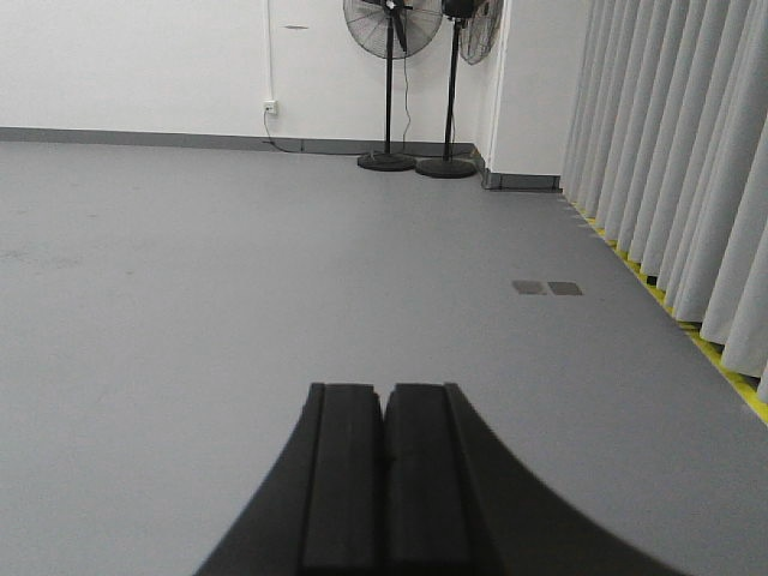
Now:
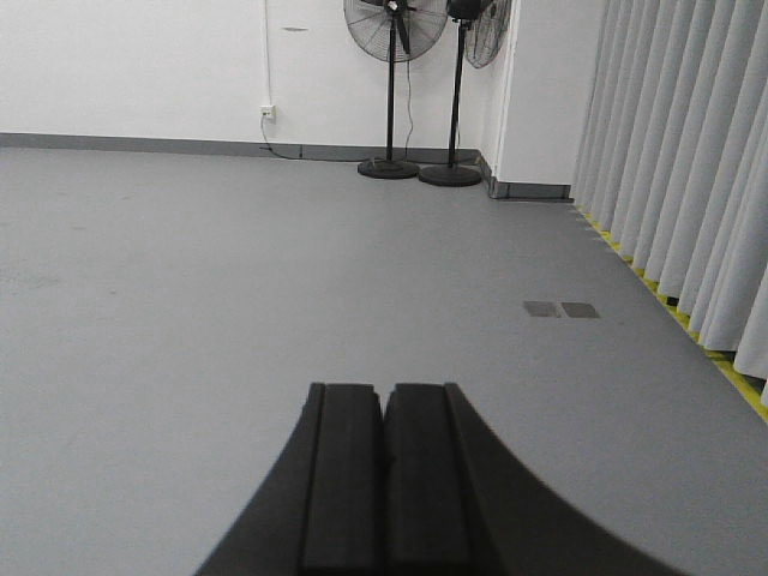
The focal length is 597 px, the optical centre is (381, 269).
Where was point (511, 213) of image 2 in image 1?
[504, 202]
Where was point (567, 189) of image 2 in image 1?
[556, 179]
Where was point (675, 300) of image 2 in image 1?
[654, 278]
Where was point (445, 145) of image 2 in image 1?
[441, 139]
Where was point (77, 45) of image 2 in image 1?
[86, 43]
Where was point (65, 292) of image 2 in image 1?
[84, 273]
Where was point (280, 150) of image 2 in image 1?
[282, 144]
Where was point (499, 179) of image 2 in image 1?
[492, 170]
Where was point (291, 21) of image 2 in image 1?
[292, 19]
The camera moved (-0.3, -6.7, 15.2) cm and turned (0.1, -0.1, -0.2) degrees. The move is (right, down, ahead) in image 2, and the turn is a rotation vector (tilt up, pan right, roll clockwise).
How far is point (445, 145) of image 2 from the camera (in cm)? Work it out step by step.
In image 1: (441, 139)
Lens distortion: small
Corrected for the turn = (441, 139) rotated by (-0.1, 0.1, 0.2) degrees = (442, 140)
Parallax in y = 140 − 145 = -5 px, too small to triangulate
Depth ≈ 396.9 cm
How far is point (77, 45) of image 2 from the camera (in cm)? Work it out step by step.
In image 1: (86, 43)
Lens distortion: small
Corrected for the turn = (86, 43) rotated by (-0.1, 0.1, 0.2) degrees = (88, 43)
Parallax in x = 88 − 77 = 11 px
Pixels from centre = 88 − 381 = -293 px
Depth = (focal length × move right − pixels from centre × move ahead) ÷ parallax = (597 × (-0.3) − (-293) × 15.2) ÷ 11 = (-179.1 − (-4453.6)) ÷ 11 = 4274.5 ÷ 11 = 388.6 cm
